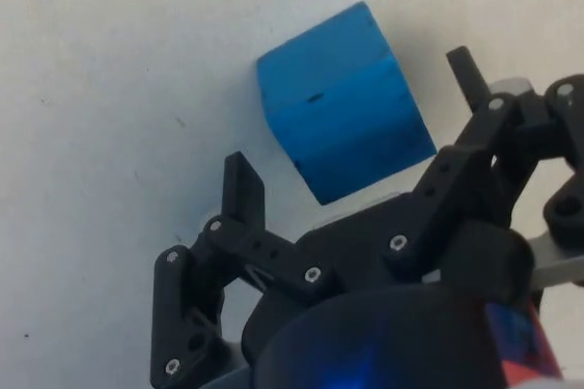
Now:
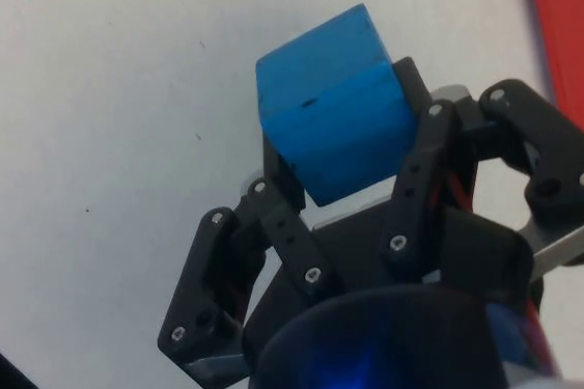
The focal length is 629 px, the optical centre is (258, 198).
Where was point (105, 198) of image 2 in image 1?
[51, 320]
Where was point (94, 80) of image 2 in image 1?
[27, 178]
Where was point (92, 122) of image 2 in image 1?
[27, 231]
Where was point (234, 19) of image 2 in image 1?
[229, 88]
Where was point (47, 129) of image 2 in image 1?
out of view
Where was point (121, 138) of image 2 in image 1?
[71, 247]
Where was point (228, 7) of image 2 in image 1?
[220, 73]
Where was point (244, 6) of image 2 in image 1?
[242, 71]
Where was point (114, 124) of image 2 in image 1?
[59, 232]
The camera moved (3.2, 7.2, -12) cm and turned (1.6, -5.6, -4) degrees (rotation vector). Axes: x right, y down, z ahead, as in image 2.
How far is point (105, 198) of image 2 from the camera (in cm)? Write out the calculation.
Match in image 1: (51, 320)
Lens distortion: small
Without the rotation = (51, 320) rotated by (-1.6, 5.6, 4) degrees = (108, 322)
Parallax in y = 322 - 198 = 124 px
Pixels from centre = 322 - 198 = 124 px
Depth = (focal length * move down - pixels from centre * move ahead) / parallax = (629 * 7.2 - 124 * (-12)) / 124 = (4528.8 - (-1488)) / 124 = 6016.8 / 124 = 48.5 cm
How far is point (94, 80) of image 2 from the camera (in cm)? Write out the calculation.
Match in image 1: (27, 178)
Lens distortion: small
Without the rotation = (27, 178) rotated by (-1.6, 5.6, 4) degrees = (96, 182)
Parallax in y = 182 - 80 = 102 px
Pixels from centre = 182 - 198 = -16 px
Depth = (focal length * move down - pixels from centre * move ahead) / parallax = (629 * 7.2 - (-16) * (-12)) / 102 = (4528.8 - 192) / 102 = 4336.8 / 102 = 42.5 cm
